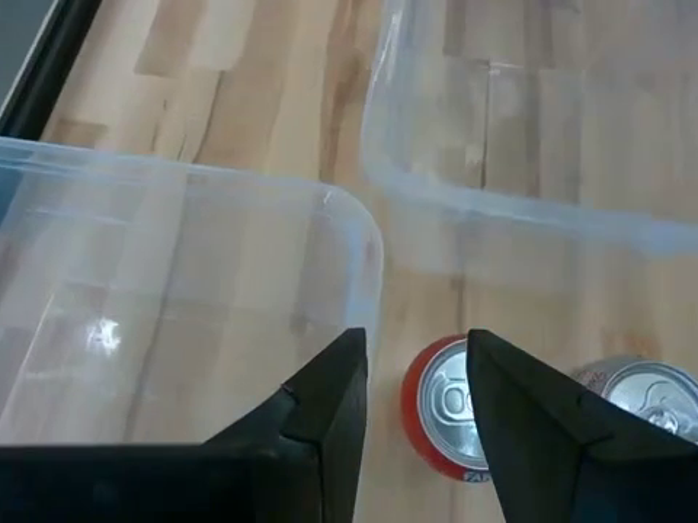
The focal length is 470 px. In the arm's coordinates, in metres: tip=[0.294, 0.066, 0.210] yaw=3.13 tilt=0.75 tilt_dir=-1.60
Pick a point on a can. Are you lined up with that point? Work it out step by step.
Can: pixel (438, 420)
Going straight down, the gripper lands at: (395, 405)
Error right in the picture ≈ 0.017 m
Error up in the picture ≈ -0.008 m
Picture right, in the arm's axes = (cos(yaw), sin(yaw)) = (cos(3.13), sin(3.13)) = (-1.000, 0.012)
Picture up, in the arm's axes = (-sin(yaw), cos(yaw)) = (-0.012, -1.000)
Move = error right × picture right + error up × picture up = 0.017 × (-1.000, 0.012) + (-0.008) × (-0.012, -1.000) = (-0.017, 0.008) m
Target = tip + move = (0.294, 0.066) + (-0.017, 0.008) = (0.277, 0.074) m
Distance to move = √((-0.017)² + 0.008²) = 0.019 m
Lined up (within 0.02 m)? 0.019 < 0.02, so yes
